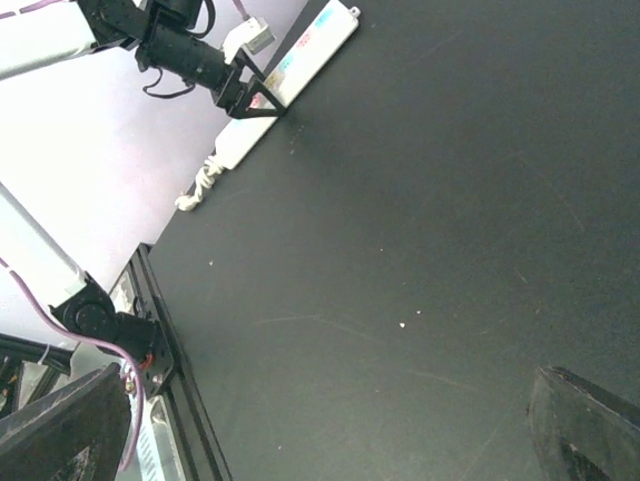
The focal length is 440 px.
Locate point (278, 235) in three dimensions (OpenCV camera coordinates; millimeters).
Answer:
(-51, -6, 542)

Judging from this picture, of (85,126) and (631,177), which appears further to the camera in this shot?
(85,126)

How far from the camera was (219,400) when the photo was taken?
487 millimetres

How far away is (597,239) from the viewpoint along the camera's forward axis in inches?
10.86

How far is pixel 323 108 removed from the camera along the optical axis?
23.43 inches

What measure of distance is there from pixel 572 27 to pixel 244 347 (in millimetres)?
441

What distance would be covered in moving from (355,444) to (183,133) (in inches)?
26.88

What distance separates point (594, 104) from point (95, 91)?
747mm

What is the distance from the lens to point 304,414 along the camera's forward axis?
389 millimetres

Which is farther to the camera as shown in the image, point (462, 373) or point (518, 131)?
point (518, 131)

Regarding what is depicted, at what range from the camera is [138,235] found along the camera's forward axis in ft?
2.92

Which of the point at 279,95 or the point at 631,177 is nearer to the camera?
the point at 631,177

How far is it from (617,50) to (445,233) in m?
0.18

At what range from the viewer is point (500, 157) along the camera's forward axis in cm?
35.5

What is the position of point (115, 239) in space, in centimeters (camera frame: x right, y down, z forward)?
(-41.6, -0.1, 87.7)

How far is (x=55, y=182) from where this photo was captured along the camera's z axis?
0.78 meters

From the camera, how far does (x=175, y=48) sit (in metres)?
0.57

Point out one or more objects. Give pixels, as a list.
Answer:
- white cord (188, 204)
